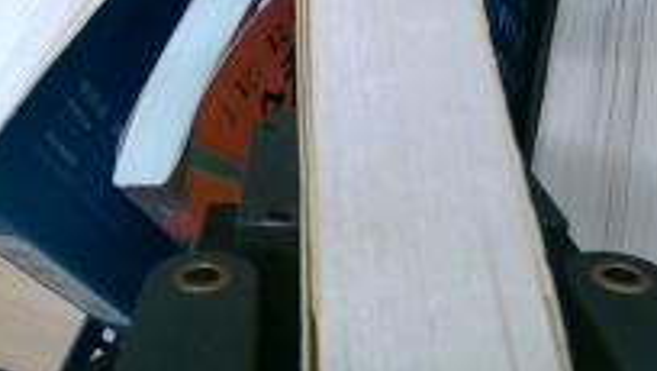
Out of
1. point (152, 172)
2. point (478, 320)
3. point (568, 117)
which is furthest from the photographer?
point (568, 117)

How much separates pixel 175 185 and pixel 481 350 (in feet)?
0.40

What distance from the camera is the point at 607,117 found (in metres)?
0.20

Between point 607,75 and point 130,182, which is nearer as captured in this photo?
point 130,182

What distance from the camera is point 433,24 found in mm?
83

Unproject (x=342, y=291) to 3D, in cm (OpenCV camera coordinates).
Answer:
(0.1, 1.0, 6.9)

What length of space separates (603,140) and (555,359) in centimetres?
14.1

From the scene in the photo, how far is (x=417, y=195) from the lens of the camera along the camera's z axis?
7.3cm

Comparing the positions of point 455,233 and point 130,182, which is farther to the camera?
point 130,182

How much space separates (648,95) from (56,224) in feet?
0.59

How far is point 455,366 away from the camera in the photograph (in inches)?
2.57

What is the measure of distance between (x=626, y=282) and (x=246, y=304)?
0.04 meters

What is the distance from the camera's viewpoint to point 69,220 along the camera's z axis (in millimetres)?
223

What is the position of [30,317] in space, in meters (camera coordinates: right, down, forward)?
(-0.185, 0.081, 0.436)

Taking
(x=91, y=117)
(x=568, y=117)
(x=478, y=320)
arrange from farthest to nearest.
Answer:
1. (x=91, y=117)
2. (x=568, y=117)
3. (x=478, y=320)

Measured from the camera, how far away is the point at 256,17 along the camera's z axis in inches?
7.80

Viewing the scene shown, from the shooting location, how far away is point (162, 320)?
69 mm

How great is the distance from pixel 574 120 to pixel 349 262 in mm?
145

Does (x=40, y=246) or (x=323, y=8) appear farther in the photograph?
(x=40, y=246)

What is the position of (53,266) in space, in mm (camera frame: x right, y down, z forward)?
(-91, 26, 230)

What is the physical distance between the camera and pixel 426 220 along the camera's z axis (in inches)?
2.84

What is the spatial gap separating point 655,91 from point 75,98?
169 mm

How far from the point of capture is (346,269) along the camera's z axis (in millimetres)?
70
